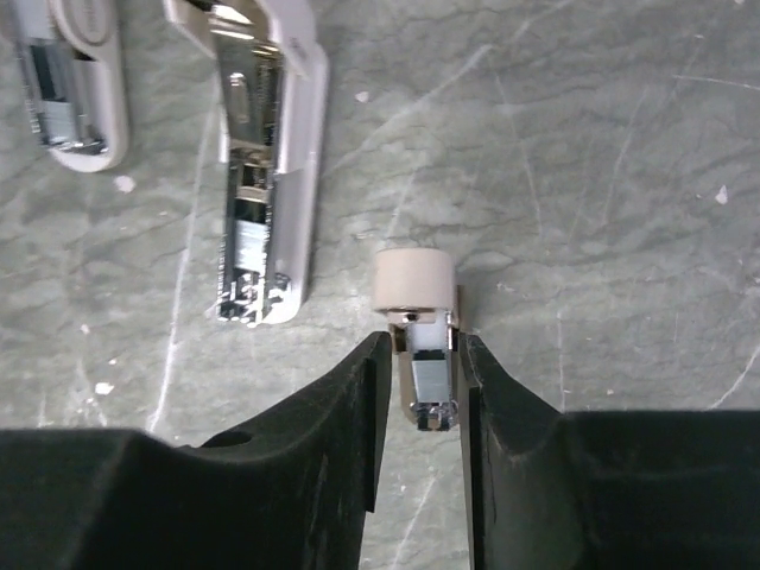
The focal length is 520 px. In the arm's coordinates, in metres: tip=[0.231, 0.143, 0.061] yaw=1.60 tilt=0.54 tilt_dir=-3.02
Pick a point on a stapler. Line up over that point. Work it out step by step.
Stapler: at (58, 32)
Spot straight below the gripper: (437, 283)
Gap right in the image ≈ -0.116 m
Gap up in the image ≈ 0.088 m
Image right, in the arm's axes = (cos(yaw), sin(yaw)) = (cos(1.60), sin(1.60)) = (-0.029, 1.000)
Image up, in the arm's axes = (-sin(yaw), cos(yaw)) = (-1.000, -0.029)
Move = gap right · image right + gap up · image up = -0.116 · (-0.029, 1.000) + 0.088 · (-1.000, -0.029) = (-0.085, -0.119) m
Goal = tip + move = (0.231, 0.143) + (-0.085, -0.119) = (0.146, 0.024) m
Distance to move = √((-0.085)² + (-0.119)²) = 0.146 m
Lined up to begin with (within 0.02 m)? 0.146 ≥ 0.02, so no
